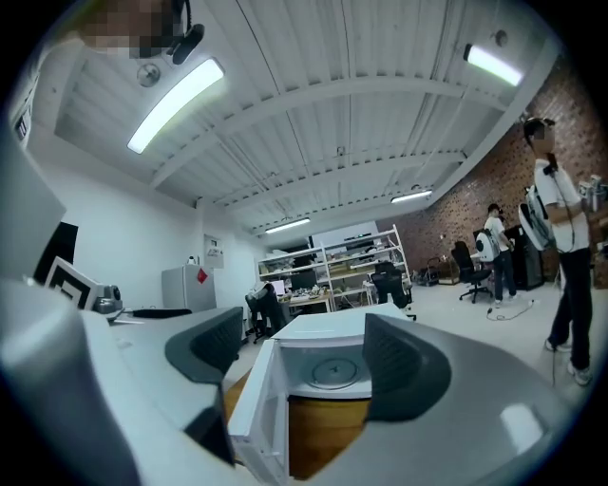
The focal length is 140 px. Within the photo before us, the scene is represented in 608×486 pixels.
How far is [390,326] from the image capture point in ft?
0.195

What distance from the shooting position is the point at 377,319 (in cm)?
6.9

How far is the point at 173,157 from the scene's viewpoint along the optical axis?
1.906 m
